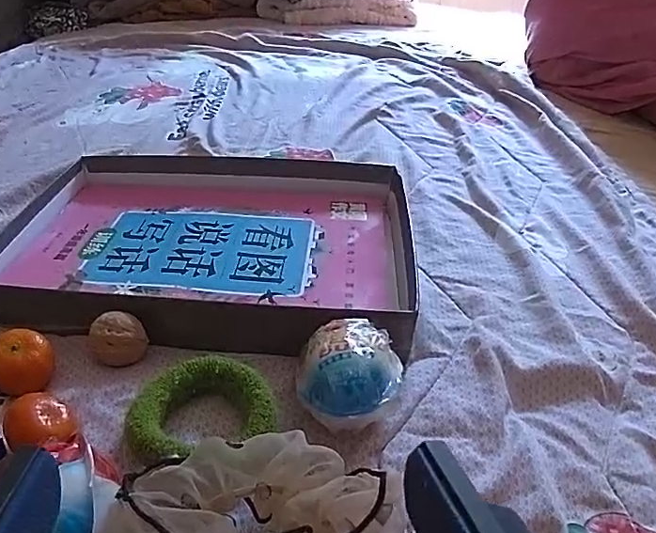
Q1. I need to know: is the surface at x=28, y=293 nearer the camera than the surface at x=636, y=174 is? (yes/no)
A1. yes

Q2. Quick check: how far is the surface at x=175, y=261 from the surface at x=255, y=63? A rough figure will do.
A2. about 55 centimetres

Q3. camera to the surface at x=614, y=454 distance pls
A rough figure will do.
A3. about 28 centimetres

